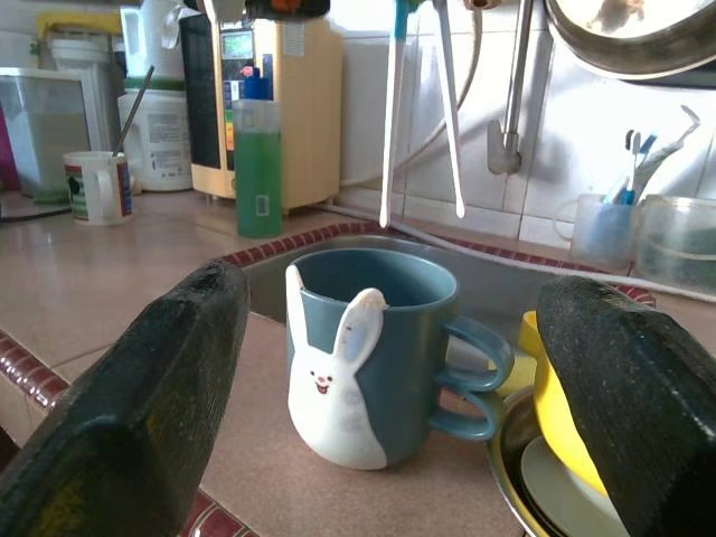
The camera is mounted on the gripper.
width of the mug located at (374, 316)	9.9 cm.
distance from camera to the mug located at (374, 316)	17.8 cm.
